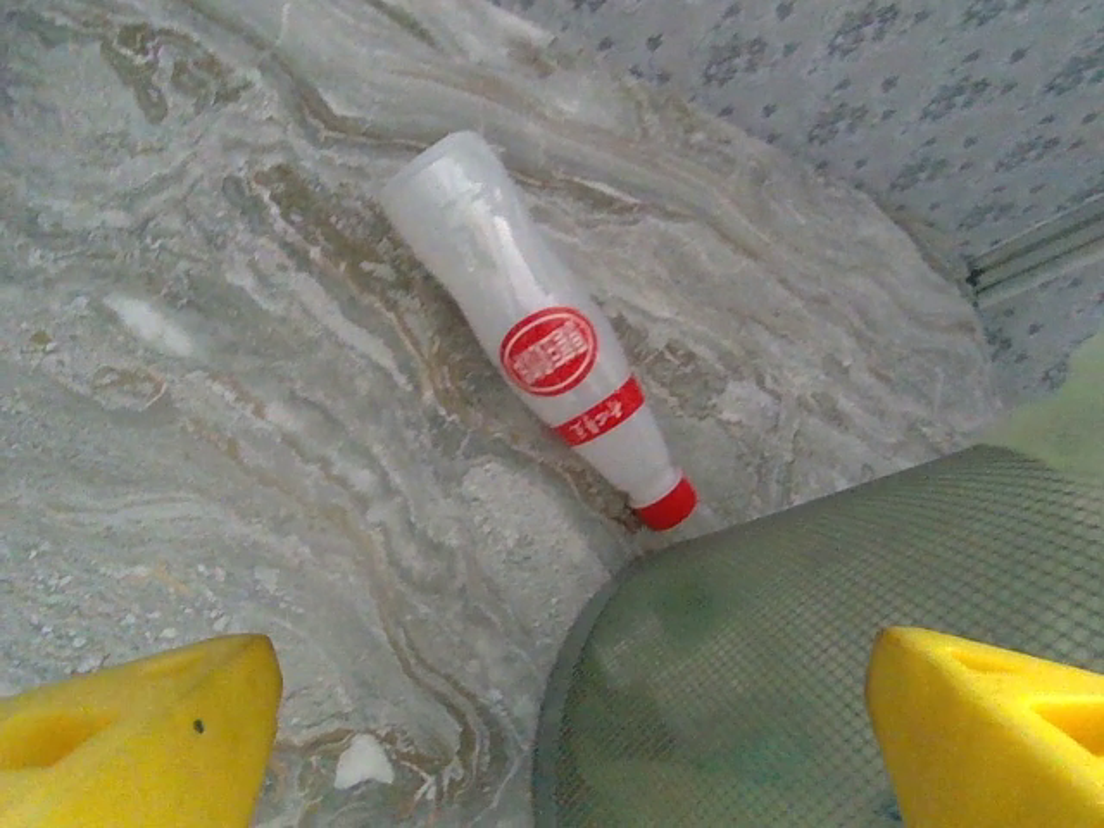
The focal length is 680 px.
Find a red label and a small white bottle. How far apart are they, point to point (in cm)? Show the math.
Red label: at (549, 352), depth ≈ 29.1 cm
Small white bottle: at (451, 202), depth ≈ 27.7 cm
Offset in the image plane ≈ 7.3 cm
Depth offset = 29.1 - 27.7 = 1.4 cm
Distance = sqrt(offset in the image plane^2 + depth offset^2) = sqrt(7.3^2 + 1.4^2) = 7.4 cm
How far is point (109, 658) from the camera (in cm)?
21.4
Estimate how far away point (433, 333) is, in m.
0.32
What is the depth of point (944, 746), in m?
0.07
